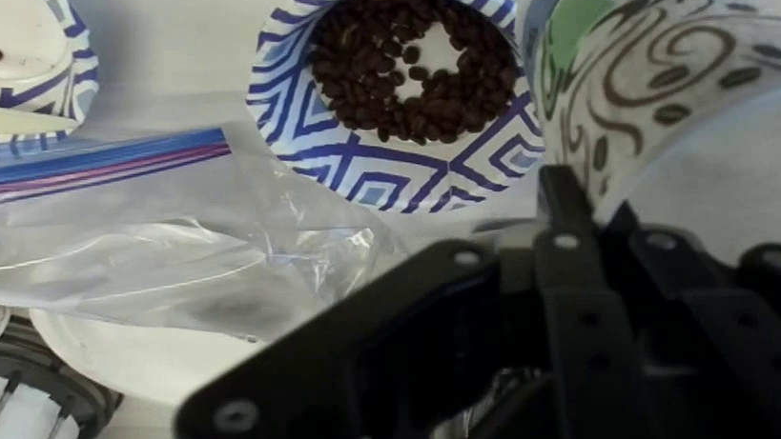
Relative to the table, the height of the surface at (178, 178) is 3 centimetres.
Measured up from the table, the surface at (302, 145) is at 3 centimetres.
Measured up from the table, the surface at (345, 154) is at 2 centimetres.
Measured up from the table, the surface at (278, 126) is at 3 centimetres.
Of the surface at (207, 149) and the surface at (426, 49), the surface at (207, 149) is higher.
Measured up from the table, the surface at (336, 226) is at 3 centimetres.
